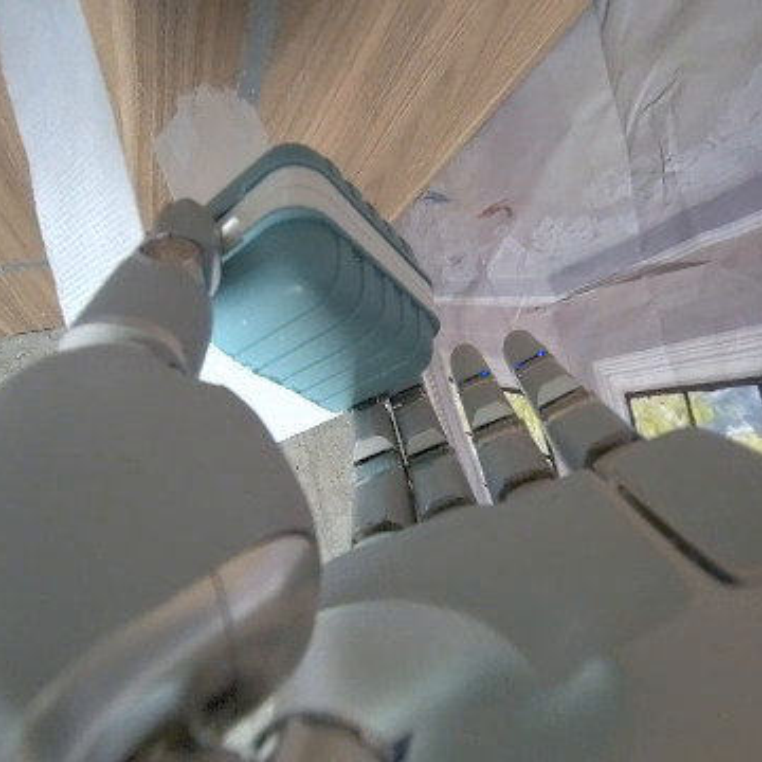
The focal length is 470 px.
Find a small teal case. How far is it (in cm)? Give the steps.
Location: (322, 324)
Edges: (217, 195), (400, 389)
Apparent size = sqrt((400 - 217)^2 + (389 - 195)^2) = 267 px
Real size ≈ 7.6 cm
Distance = focal length * real size / apparent size = 470 * 7.6 / 267 = 13.4 cm
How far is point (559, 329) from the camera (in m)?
0.47
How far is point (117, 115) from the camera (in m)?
0.34
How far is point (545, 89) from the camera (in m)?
0.43
